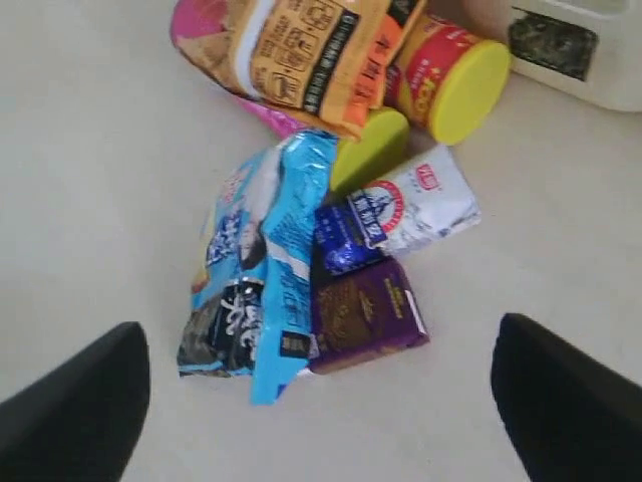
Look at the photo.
Distance of the yellow tube located at [441, 86] from the lens? In cm, please.
=> 29.9
Distance of the surface at [319, 406] from the lens? In cm, please.
=> 32.5
Distance of the surface at [608, 200] from the lens? In cm, please.
=> 30.7
Distance of the surface at [421, 334] from the lens? In cm, please.
=> 29.4
